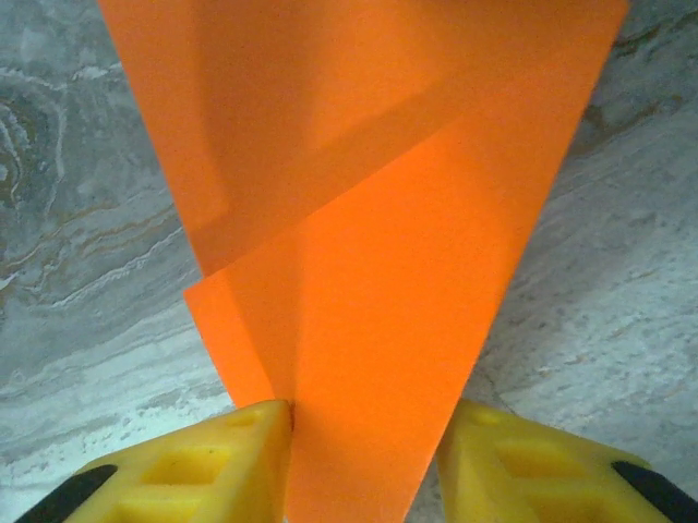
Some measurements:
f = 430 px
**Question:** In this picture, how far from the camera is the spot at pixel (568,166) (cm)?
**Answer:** 9.6 centimeters

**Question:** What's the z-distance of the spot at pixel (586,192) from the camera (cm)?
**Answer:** 9.6 centimeters

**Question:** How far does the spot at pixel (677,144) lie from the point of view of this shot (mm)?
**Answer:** 92 millimeters

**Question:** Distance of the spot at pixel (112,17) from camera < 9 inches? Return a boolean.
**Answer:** true

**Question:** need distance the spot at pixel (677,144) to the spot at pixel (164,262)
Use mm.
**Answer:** 126 millimeters

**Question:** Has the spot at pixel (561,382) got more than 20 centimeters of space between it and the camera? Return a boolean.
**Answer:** false

